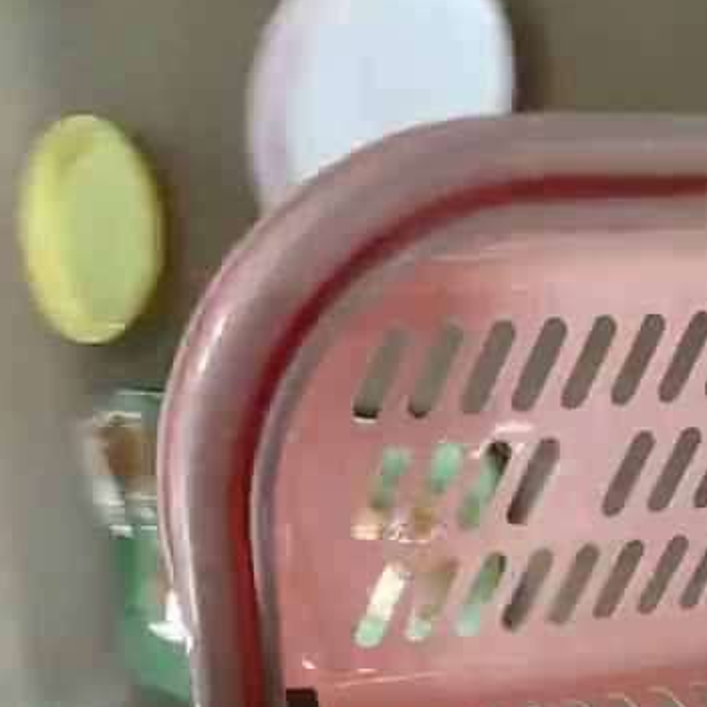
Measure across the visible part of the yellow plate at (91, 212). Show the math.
Physical size: about 18.0 cm
Opposite edges: (91, 117), (91, 341)
Size in the image = 341 - 117 = 224 px
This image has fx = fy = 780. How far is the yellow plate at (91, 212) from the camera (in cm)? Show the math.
Depth = focal length * physical size / size in the image = 780 * 18.0 / 224 = 62.7 cm
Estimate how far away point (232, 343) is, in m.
0.100
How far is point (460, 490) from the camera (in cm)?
28.0
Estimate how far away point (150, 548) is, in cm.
67.9
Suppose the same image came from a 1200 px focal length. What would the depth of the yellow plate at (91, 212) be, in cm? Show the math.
Depth = focal length * physical size / size in the image = 1200 * 18.0 / 224 = 96.4 cm
